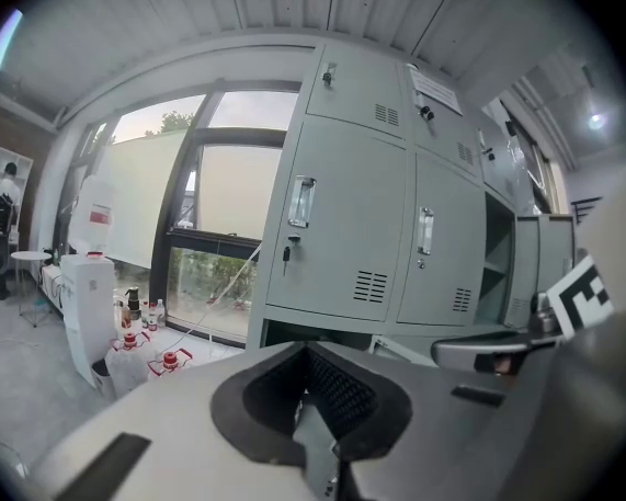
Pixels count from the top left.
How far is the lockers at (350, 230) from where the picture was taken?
approximately 13 in
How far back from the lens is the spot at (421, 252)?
approximately 14 in
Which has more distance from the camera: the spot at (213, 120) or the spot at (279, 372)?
the spot at (213, 120)
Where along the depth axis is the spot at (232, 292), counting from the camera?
approximately 41 in
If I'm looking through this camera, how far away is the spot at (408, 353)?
approximately 10 in
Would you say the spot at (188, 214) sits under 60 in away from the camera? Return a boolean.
true
